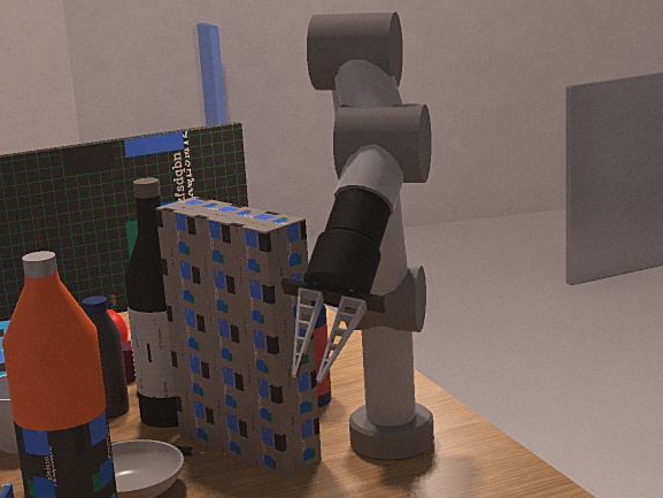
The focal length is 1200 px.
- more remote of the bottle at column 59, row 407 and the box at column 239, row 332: the box
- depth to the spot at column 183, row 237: 1.3 m
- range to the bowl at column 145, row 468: 1.3 m
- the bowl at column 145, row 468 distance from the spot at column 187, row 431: 0.1 m
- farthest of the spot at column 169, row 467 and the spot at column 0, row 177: the spot at column 0, row 177
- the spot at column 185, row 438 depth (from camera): 1.4 m
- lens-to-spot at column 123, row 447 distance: 1.4 m
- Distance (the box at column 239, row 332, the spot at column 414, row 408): 0.2 m
